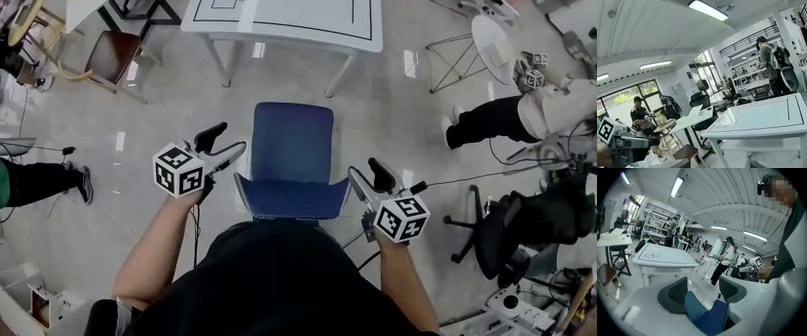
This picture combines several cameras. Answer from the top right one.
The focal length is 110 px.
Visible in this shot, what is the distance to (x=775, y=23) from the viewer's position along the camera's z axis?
6.809 m

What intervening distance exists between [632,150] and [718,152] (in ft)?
2.523

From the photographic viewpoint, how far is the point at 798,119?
42.7cm

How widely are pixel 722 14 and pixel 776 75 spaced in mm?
1717

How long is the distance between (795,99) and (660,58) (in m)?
4.181

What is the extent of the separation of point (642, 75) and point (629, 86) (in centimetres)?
75.9

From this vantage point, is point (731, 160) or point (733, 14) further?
point (733, 14)

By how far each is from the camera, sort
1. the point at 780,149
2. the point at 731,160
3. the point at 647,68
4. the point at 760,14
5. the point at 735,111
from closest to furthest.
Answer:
1. the point at 780,149
2. the point at 735,111
3. the point at 731,160
4. the point at 760,14
5. the point at 647,68

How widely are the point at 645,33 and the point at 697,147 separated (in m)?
2.858

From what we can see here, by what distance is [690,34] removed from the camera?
133.19 inches

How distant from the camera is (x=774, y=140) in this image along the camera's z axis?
60.0cm

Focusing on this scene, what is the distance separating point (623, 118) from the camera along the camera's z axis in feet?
13.424

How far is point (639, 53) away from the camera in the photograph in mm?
3028

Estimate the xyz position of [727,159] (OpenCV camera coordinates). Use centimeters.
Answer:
(35.7, 112.9, 132.0)

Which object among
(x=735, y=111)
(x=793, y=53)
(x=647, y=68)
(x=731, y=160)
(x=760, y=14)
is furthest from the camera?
(x=647, y=68)

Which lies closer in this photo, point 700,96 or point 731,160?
point 731,160

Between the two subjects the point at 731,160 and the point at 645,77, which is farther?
the point at 645,77

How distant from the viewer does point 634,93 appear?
471.2cm

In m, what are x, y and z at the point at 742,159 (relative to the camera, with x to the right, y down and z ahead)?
(0.541, 1.039, 1.173)

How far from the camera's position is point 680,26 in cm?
281.9

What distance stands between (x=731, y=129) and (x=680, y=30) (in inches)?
117.97

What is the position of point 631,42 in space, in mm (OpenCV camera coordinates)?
(-1712, -1063, 2508)

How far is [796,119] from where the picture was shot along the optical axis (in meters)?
0.435
